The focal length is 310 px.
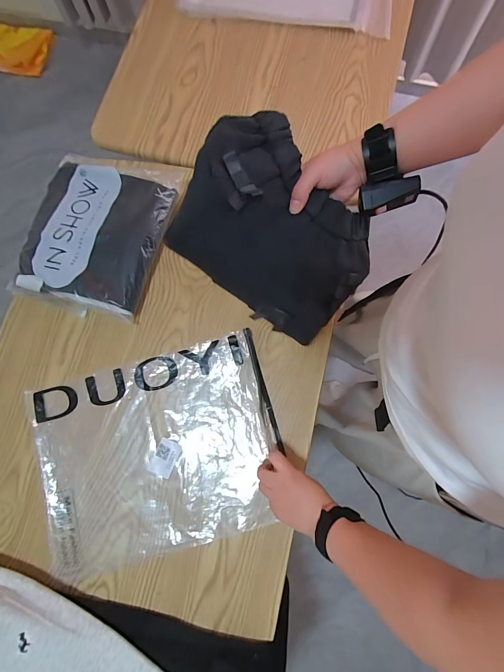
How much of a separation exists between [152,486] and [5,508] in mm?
247

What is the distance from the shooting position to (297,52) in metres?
0.72

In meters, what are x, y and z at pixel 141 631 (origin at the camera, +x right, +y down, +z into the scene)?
(-0.165, 0.441, 0.459)

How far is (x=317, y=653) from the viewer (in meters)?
1.07

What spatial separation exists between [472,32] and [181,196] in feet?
4.80

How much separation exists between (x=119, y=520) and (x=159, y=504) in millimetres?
71

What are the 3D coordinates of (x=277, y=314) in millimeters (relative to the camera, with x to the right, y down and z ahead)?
(35, -29, 437)

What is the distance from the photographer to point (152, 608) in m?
0.48

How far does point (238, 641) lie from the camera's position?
1.534ft

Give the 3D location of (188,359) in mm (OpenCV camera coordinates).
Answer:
(-113, 42, 563)

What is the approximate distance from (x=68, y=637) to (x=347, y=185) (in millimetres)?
724

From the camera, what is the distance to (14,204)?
1.55 metres

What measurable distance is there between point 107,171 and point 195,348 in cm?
37.4

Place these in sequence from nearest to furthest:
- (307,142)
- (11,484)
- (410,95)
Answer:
(11,484) → (307,142) → (410,95)

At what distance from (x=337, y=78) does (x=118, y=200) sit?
54.2 cm

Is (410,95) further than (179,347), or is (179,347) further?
(410,95)

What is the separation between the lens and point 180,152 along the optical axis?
0.66m

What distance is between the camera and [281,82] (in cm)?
69.3

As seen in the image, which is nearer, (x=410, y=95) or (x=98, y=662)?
(x=98, y=662)

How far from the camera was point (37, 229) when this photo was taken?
1.876ft

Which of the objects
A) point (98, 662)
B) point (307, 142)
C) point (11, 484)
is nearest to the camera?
point (98, 662)

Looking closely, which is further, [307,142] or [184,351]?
[307,142]

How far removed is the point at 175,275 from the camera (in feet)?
1.99
